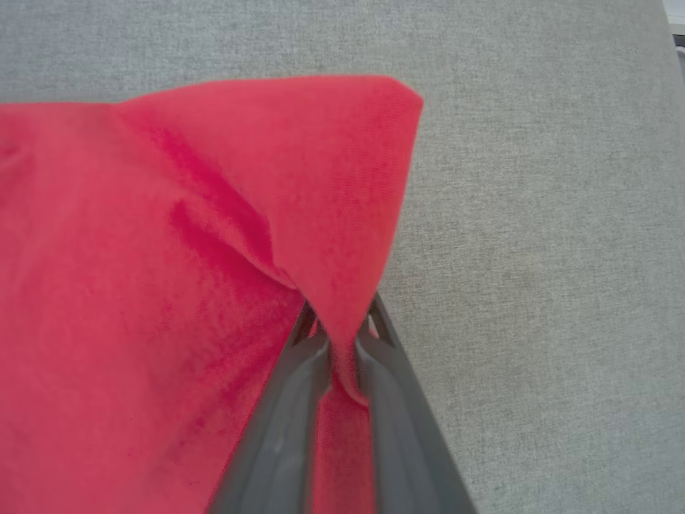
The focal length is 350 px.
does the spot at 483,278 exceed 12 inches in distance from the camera nope
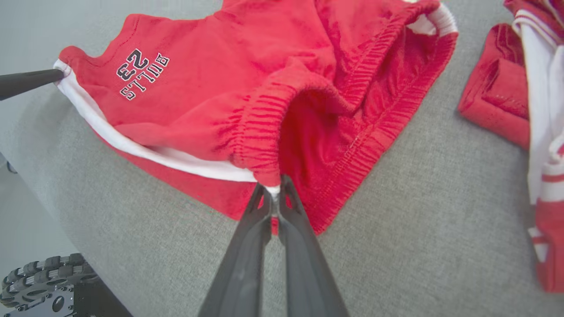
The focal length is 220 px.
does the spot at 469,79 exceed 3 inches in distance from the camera yep
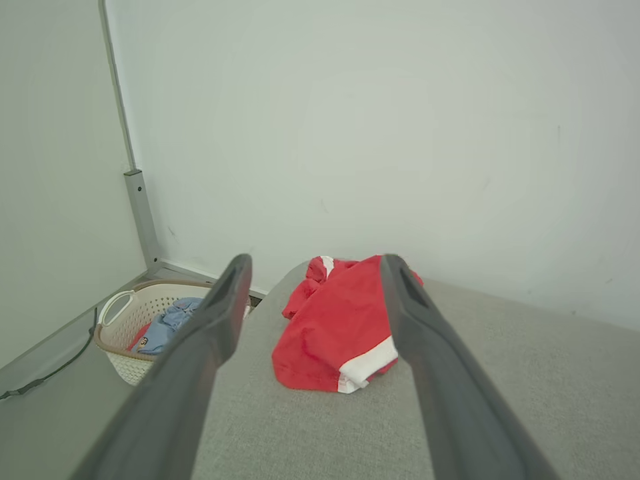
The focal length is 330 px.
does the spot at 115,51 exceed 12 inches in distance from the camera yep
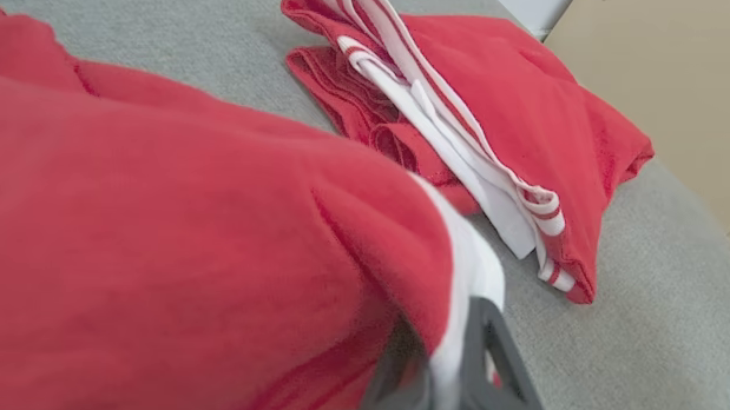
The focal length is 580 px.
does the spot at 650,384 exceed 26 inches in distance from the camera nope
